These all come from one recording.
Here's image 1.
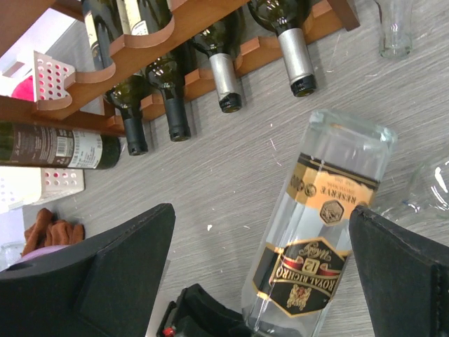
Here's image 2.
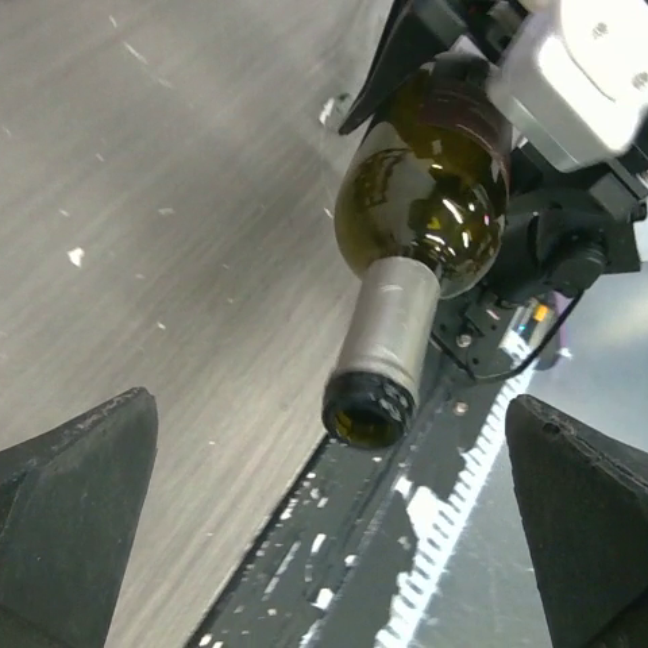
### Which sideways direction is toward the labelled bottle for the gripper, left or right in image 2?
right

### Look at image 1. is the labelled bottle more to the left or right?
left

